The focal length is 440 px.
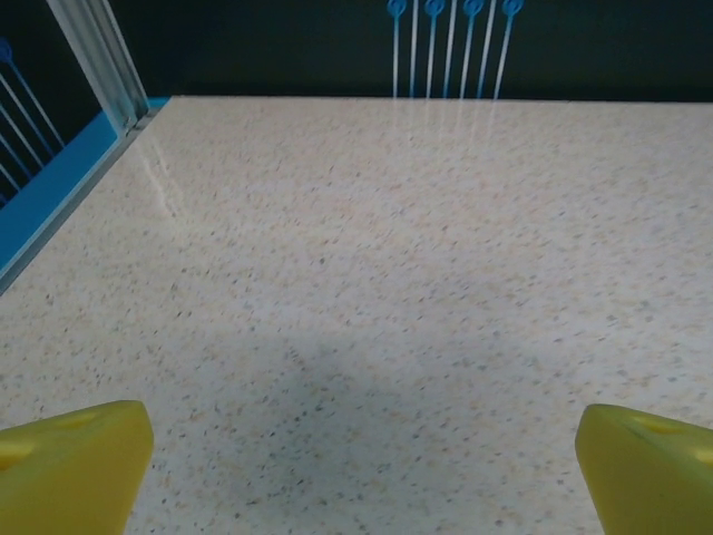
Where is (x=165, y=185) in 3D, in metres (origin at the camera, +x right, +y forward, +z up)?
(-0.169, 0.382, 0.072)

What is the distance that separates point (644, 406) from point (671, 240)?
0.143 metres

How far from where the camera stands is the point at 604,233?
316 millimetres

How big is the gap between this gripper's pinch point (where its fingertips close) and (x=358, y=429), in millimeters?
143

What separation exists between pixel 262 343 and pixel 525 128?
32.3 cm

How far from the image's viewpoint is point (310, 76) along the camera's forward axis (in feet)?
1.598

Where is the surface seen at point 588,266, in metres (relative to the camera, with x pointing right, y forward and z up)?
(0.158, 0.294, 0.000)

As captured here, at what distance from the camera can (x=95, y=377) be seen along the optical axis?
25.5 centimetres

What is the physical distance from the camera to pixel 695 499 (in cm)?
6.2

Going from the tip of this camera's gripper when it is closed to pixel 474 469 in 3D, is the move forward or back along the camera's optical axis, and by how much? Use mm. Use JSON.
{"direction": "forward", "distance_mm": 117}

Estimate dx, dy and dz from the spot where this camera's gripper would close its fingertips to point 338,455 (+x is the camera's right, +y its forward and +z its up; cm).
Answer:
(-1.1, 12.5, -6.1)

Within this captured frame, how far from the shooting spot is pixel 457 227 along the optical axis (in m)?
0.327

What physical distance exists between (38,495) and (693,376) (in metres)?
0.292

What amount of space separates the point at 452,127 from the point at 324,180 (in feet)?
0.476

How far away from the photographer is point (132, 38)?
48.1cm

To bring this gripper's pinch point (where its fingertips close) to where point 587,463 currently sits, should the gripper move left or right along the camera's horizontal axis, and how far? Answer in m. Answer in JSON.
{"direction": "right", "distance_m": 0.047}

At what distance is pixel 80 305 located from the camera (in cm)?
29.3

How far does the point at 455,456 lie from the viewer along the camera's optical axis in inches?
8.44

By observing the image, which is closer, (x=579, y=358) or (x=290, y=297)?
(x=579, y=358)

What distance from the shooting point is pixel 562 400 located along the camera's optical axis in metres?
0.231

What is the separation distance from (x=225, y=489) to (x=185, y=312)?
119mm

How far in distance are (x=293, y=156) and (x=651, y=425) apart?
1.207 ft

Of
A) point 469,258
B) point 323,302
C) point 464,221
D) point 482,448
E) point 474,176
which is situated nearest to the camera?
point 482,448

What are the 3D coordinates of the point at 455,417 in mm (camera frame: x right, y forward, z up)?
(52, 228, -79)

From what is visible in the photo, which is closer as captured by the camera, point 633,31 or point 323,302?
point 323,302

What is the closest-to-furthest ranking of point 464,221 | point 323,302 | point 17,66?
1. point 323,302
2. point 464,221
3. point 17,66

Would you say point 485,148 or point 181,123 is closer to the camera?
point 485,148
